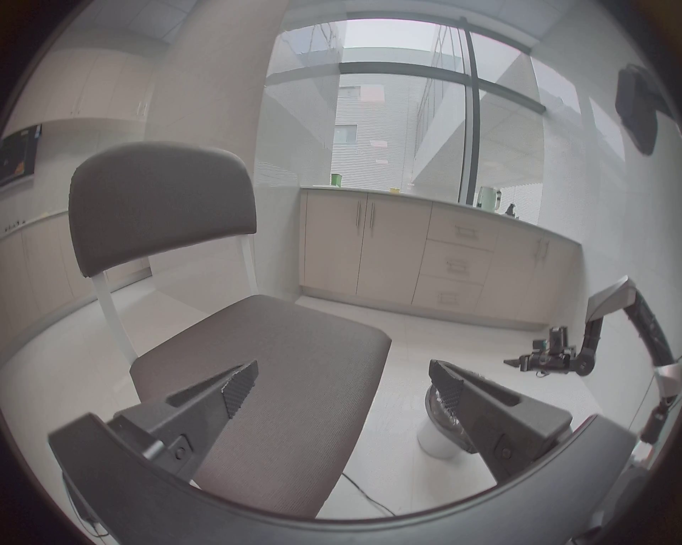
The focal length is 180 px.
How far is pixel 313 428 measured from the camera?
171 mm

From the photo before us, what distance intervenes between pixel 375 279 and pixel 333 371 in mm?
948

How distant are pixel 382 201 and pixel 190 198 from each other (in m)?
0.937

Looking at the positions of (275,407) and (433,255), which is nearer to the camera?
(275,407)

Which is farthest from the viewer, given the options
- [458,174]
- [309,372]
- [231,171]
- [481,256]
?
[458,174]

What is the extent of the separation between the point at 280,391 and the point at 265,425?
0.169ft

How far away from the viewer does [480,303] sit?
3.416 feet

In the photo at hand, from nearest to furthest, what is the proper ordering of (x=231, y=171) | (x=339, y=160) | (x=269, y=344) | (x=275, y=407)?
(x=275, y=407) → (x=269, y=344) → (x=231, y=171) → (x=339, y=160)

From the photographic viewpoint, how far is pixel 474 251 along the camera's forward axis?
0.952 metres

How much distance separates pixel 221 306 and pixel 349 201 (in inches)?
37.78

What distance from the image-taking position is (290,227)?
1.049m

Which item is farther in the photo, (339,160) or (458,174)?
(339,160)

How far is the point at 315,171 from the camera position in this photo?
1.207m

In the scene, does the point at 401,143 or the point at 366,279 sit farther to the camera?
the point at 401,143

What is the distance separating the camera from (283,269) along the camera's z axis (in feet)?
3.454

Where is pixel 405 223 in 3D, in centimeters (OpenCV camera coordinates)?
(37.6, -29.0, 100.8)

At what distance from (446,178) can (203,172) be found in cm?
166.7

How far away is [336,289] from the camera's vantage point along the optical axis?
1259 mm

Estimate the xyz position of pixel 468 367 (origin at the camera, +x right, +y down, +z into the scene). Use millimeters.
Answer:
(683, 505, 794)

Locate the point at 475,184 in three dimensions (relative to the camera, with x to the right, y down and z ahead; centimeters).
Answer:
(107.6, -70.8, 116.9)

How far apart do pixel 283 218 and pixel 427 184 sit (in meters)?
1.240

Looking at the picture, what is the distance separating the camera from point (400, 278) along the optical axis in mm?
1126

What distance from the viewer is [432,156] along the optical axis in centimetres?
125.9
